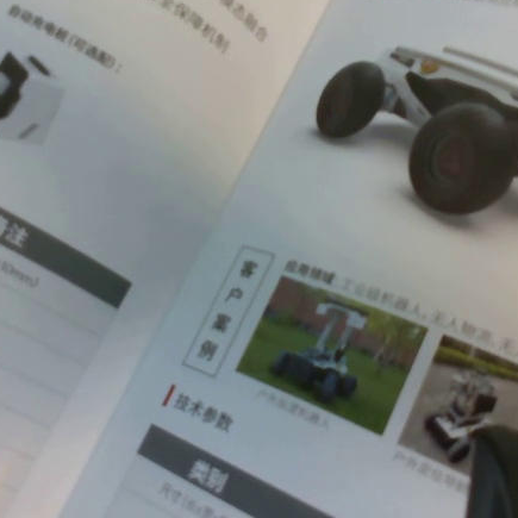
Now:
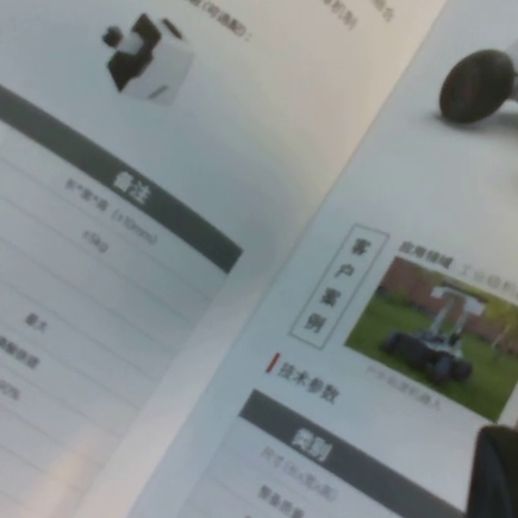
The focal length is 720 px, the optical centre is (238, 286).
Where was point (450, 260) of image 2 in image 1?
[332, 275]
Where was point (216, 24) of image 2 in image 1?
[83, 57]
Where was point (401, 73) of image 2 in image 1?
[279, 92]
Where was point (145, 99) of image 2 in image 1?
[16, 139]
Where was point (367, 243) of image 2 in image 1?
[254, 265]
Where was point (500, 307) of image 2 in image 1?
[380, 319]
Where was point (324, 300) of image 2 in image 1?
[215, 326]
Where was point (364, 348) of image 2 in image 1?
[255, 372]
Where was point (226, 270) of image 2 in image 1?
[115, 306]
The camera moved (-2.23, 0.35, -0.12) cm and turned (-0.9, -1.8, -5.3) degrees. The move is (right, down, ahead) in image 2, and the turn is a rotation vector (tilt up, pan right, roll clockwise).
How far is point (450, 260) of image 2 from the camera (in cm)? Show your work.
In image 1: (332, 275)
Lens distortion: small
With the camera's turn undone = (332, 275) rotated by (0.9, 1.8, 5.3) degrees = (356, 273)
Parallax in x = 356 − 450 = -94 px
Pixels from centre = 356 − 238 = 118 px
Depth = (focal length × move right − pixels from centre × move ahead) / parallax = (720 × (-2.23) − 118 × (-0.12)) / (-94) = (-1605.6 − (-14.16)) / (-94) = -1591.44 / (-94) = 16.9 cm
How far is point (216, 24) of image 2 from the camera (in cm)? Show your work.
In image 1: (83, 57)
Lens distortion: small
With the camera's turn undone = (83, 57) rotated by (0.9, 1.8, 5.3) degrees = (128, 34)
Parallax in x = 128 − 216 = -88 px
Pixels from centre = 128 − 238 = -110 px
Depth = (focal length × move right − pixels from centre × move ahead) / parallax = (720 × (-2.23) − (-110) × (-0.12)) / (-88) = (-1605.6 − 13.2) / (-88) = -1618.8 / (-88) = 18.4 cm
